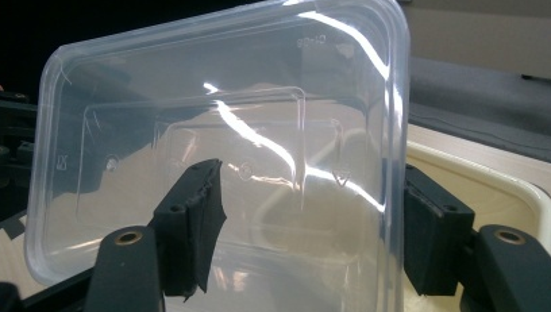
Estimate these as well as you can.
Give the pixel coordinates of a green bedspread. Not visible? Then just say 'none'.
none
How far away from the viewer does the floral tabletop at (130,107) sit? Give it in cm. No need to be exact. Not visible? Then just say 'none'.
none
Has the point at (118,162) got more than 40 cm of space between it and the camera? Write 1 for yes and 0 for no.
0
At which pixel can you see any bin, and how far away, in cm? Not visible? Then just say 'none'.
(499,185), 22 cm
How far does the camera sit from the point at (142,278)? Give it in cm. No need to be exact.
From the lens, the point at (142,278) is about 5 cm away.
